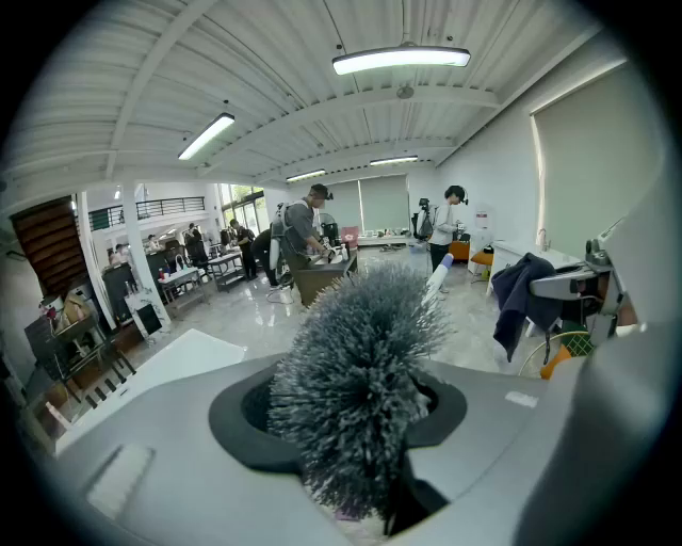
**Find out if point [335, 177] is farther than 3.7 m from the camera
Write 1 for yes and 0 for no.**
1

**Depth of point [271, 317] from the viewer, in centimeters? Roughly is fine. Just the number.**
221

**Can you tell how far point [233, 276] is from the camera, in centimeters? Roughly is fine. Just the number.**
368

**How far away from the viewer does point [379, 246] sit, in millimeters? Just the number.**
5560

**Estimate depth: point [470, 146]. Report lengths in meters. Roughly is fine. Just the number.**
2.40

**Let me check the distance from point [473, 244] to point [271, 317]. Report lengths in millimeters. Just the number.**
3921

